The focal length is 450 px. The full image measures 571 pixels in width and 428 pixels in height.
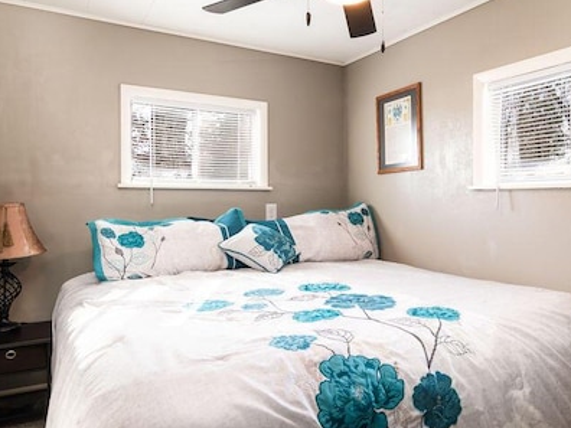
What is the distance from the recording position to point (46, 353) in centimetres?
252

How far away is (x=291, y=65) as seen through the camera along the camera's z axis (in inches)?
145

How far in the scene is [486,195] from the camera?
2586 mm

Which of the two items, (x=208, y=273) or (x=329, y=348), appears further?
(x=208, y=273)

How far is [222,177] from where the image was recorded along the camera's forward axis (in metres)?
3.48

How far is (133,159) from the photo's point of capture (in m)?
3.16

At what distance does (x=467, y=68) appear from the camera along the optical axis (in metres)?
2.68

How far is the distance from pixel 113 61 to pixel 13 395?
2.21 m

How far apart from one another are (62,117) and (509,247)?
285 cm

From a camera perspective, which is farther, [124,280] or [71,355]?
[124,280]

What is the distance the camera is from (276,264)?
279cm

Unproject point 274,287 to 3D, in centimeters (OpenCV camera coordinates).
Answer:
(-5, 37, 227)

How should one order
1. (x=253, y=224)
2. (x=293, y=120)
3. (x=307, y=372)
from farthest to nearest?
(x=293, y=120) → (x=253, y=224) → (x=307, y=372)

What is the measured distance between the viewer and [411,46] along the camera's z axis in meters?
3.12

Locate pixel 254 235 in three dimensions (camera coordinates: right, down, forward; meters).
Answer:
(-0.19, 0.14, 2.87)

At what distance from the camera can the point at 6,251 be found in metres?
2.46

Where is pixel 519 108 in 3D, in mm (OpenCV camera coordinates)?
(1344, -603, 2453)

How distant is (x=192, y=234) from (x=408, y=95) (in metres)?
1.79

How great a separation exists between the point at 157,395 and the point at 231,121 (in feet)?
8.78

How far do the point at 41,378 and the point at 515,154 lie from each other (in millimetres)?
3235

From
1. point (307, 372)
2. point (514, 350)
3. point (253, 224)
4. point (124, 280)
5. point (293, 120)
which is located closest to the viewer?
point (307, 372)

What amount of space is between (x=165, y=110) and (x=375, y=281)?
76.9 inches

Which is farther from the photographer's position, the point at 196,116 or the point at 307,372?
the point at 196,116
